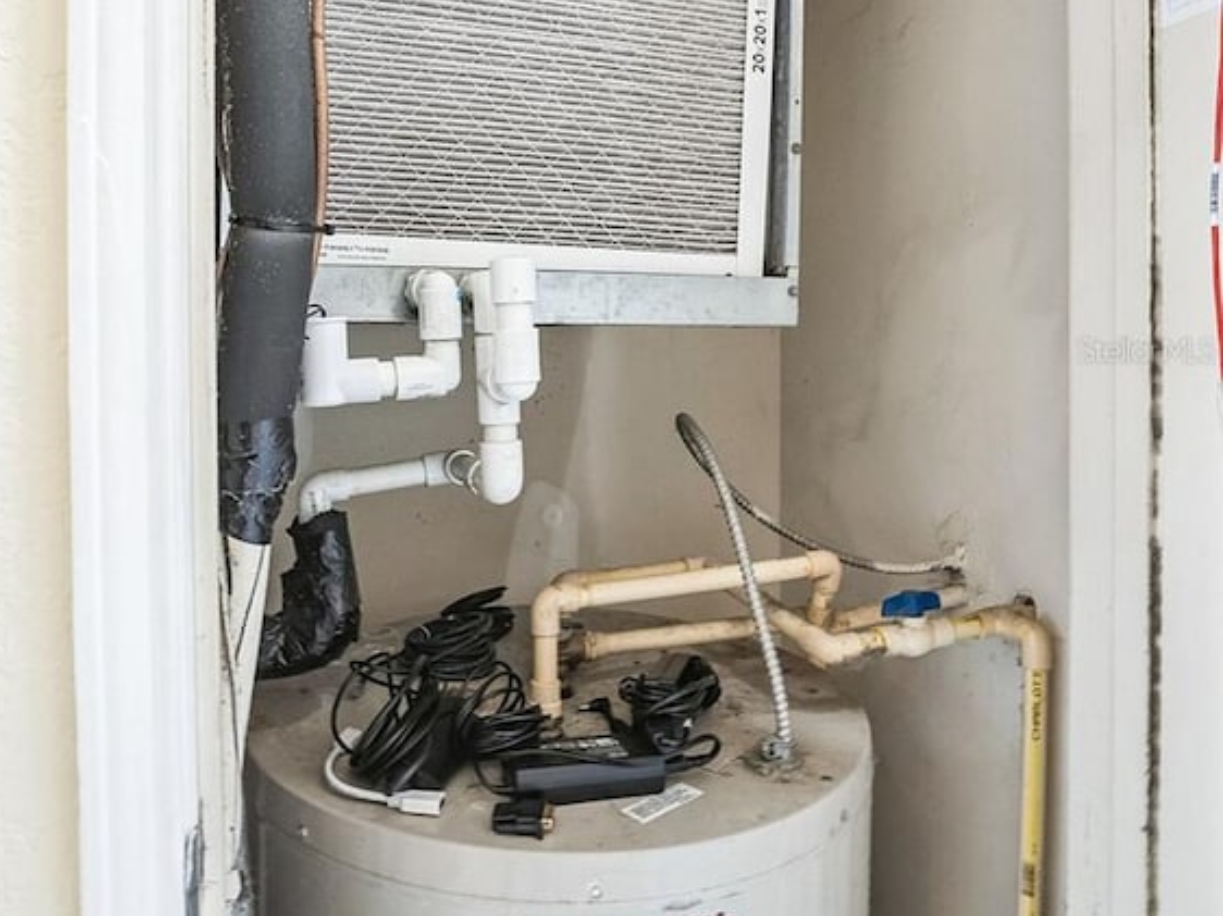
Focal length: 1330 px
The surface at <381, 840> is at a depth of 905 millimeters.
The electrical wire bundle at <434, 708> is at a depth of 1001 millimeters.
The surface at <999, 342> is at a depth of 1149 millimeters.
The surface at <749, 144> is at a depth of 1135 millimeters.
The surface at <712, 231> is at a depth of 1127 millimeters.
